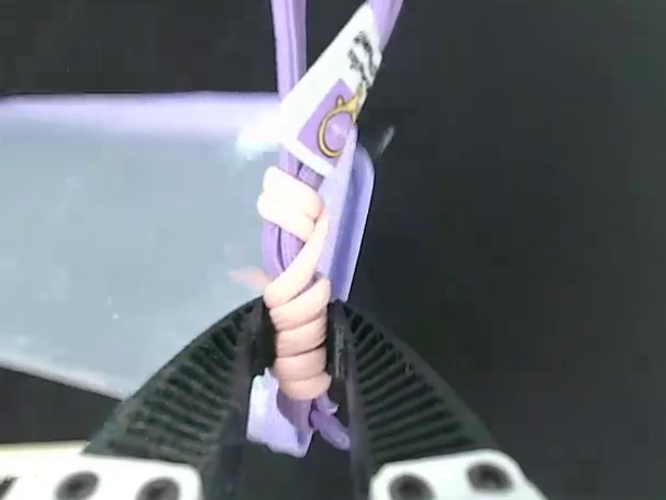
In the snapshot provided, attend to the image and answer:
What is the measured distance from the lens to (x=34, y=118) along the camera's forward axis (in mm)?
268

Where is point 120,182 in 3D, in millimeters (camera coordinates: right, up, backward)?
(-117, 37, -273)

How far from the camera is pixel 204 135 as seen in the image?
28.3 centimetres

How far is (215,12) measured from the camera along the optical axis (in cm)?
28.9

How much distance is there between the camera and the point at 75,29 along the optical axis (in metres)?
0.273

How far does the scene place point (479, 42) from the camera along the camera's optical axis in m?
0.292

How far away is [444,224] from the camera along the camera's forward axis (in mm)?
268

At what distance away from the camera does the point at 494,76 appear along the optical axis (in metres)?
0.288

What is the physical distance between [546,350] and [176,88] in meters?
0.244

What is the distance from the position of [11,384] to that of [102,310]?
0.058 m

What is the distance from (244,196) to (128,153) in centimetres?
6.7

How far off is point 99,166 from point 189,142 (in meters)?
0.050

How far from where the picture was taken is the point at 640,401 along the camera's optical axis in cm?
24.6

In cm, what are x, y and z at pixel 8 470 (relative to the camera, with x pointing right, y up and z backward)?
(-16.6, -11.3, -25.4)

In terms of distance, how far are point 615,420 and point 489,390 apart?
0.061m

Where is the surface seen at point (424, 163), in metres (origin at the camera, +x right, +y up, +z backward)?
(0.051, 0.048, -0.276)

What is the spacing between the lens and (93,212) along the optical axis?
0.270 meters

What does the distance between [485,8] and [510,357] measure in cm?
20.2
